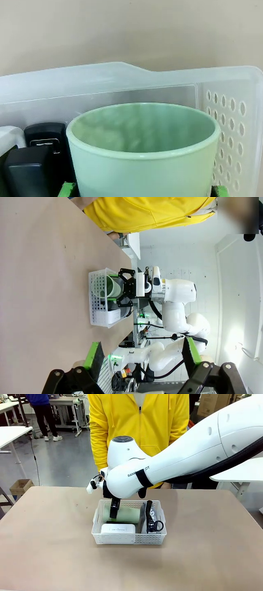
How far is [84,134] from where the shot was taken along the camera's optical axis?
120 millimetres

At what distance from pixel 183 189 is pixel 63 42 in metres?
0.137

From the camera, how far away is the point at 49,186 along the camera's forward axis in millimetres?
130

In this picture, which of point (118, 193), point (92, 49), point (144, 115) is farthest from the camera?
point (92, 49)

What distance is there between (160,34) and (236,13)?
0.061 metres

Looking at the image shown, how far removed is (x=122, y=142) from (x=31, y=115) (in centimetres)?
9.0

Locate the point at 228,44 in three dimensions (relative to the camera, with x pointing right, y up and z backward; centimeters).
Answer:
(7.1, 4.0, -17.1)

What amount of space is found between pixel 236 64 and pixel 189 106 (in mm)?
48

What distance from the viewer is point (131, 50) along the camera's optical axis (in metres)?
0.177

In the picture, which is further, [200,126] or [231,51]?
[231,51]

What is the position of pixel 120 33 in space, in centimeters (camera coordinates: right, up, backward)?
(-0.8, 4.7, -17.6)

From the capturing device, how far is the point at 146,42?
0.576 ft

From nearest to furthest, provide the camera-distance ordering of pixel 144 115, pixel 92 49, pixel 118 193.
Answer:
pixel 118 193 → pixel 144 115 → pixel 92 49

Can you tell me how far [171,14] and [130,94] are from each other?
0.065m

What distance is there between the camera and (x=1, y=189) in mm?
123

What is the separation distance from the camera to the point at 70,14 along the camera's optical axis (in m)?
0.177

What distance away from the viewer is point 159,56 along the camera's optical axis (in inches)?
6.94

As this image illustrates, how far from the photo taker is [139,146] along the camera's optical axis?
0.442ft

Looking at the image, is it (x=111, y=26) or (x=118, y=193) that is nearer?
(x=118, y=193)

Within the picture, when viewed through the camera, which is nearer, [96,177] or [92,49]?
[96,177]

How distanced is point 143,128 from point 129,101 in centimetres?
4.2

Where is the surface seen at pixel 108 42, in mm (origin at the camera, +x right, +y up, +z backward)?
(-16, 41, -178)

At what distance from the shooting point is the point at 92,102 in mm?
171
